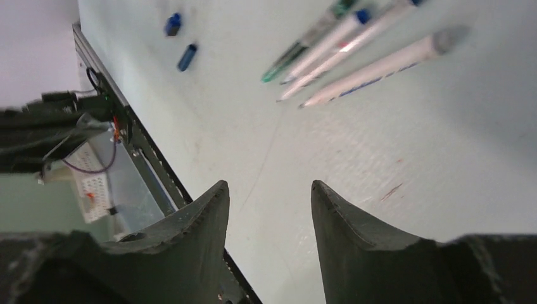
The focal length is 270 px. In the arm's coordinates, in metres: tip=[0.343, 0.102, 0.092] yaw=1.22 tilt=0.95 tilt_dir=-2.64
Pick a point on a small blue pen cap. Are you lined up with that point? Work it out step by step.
Small blue pen cap: pixel (190, 50)
Where the gripper would land if it went straight down: (354, 150)
Error right in the picture: about -0.214 m
Error up in the picture: about 0.079 m
Picture right, in the arm's axes = (cos(yaw), sin(yaw)) = (cos(1.22), sin(1.22)) = (0.344, 0.939)
Picture up, in the arm's axes = (-sin(yaw), cos(yaw)) = (-0.939, 0.344)
Move = error right * picture right + error up * picture up = -0.214 * (0.344, 0.939) + 0.079 * (-0.939, 0.344) = (-0.148, -0.174) m
Goal = tip + move = (0.343, 0.102) + (-0.148, -0.174) = (0.195, -0.072) m
Distance to move = sqrt((-0.148)^2 + (-0.174)^2) = 0.228 m
Lined up (within 0.02 m)? 0.228 >= 0.02, so no
